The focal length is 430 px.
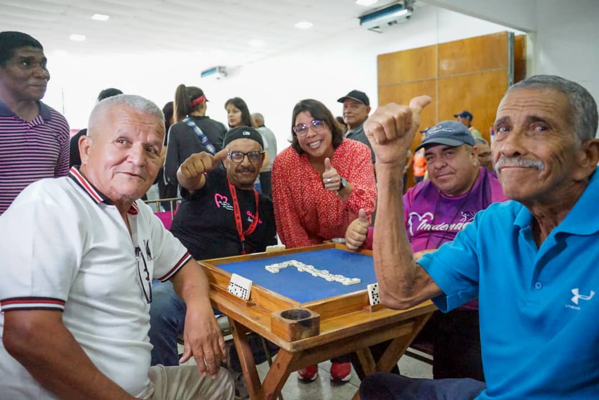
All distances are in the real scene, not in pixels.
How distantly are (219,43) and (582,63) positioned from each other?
22.6 feet

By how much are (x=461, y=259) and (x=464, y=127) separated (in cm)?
109

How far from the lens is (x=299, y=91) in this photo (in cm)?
1038

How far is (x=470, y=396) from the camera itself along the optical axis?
49.3 inches

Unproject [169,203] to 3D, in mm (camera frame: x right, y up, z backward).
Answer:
(-1164, -35, -3887)

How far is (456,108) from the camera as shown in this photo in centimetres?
694

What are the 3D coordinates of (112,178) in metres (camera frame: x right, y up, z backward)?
(-0.58, 0.07, -1.36)

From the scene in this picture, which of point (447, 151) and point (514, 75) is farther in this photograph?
point (514, 75)

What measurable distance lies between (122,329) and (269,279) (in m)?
0.57

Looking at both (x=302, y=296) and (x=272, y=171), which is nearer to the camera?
(x=302, y=296)

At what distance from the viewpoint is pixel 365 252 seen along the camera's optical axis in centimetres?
211

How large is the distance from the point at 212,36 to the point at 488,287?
8811 millimetres

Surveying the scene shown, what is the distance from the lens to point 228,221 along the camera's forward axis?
7.81 feet

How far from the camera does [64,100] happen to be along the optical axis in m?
3.05

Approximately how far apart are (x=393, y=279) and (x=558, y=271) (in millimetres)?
406

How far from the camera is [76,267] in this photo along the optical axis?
3.84ft

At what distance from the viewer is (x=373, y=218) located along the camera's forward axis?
12.4 ft

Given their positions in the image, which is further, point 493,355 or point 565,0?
point 565,0

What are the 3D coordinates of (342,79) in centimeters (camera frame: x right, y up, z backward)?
(90, 254, -912)

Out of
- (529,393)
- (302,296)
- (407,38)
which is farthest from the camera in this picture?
(407,38)

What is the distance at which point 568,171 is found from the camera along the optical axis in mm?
1053

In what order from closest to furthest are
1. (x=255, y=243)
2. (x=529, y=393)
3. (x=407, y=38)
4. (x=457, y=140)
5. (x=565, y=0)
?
1. (x=529, y=393)
2. (x=457, y=140)
3. (x=255, y=243)
4. (x=565, y=0)
5. (x=407, y=38)

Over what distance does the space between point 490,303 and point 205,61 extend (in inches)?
440
